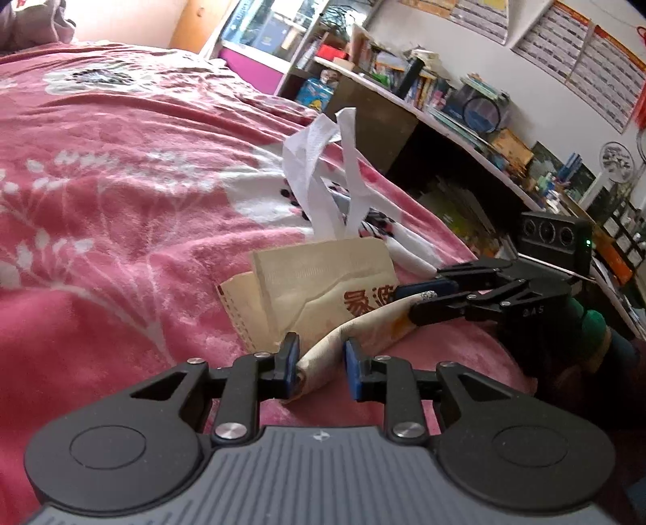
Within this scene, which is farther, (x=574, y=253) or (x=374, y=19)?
(x=374, y=19)

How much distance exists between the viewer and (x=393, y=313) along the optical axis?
0.638 feet

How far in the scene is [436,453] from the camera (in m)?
0.049

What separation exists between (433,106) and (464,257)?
107.1cm

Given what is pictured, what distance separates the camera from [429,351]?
21.1 centimetres

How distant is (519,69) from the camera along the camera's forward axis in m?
0.965

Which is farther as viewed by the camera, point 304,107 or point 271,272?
point 304,107

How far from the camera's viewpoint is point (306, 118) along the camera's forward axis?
444 mm

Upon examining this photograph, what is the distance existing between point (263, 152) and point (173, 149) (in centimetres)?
10.3

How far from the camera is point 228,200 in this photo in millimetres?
220

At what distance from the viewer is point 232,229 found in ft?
0.657

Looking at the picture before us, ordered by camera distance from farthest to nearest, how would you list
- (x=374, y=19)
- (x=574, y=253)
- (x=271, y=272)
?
(x=374, y=19), (x=574, y=253), (x=271, y=272)

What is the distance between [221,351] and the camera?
135mm

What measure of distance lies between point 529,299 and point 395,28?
5.798ft

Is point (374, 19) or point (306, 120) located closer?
point (306, 120)

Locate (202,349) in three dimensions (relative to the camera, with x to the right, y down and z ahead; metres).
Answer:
(-0.055, 0.038, 0.130)

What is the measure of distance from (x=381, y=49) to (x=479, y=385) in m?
1.628

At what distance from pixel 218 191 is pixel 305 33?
1.640m

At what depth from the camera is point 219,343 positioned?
0.137 meters

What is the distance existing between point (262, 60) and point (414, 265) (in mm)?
1772

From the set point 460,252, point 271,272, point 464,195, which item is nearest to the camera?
point 271,272

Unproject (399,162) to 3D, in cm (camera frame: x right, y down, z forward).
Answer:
(26.7, -35.9, 95.3)

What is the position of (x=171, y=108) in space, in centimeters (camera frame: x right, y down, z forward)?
(-17.1, -18.4, 28.3)
